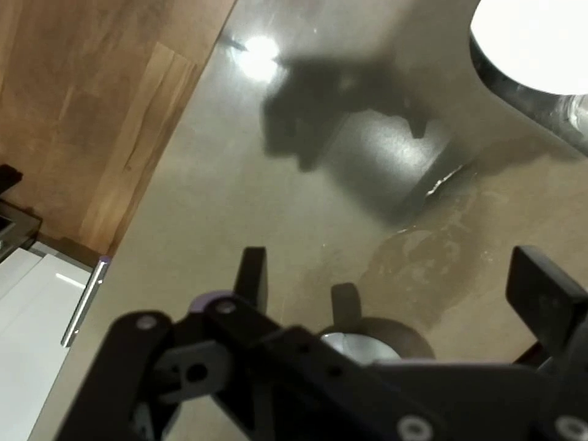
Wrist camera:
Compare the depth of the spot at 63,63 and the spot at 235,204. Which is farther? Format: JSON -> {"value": "spot at 63,63"}
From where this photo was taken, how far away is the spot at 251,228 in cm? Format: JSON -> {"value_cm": 26.2}
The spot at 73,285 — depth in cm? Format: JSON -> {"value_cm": 123.4}
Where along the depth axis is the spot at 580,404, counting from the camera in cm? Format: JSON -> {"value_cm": 7.2}
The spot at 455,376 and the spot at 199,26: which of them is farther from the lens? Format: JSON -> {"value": "spot at 199,26"}
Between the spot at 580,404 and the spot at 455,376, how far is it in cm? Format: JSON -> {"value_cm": 2.2}
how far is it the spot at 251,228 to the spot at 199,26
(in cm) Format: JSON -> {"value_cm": 93.3}
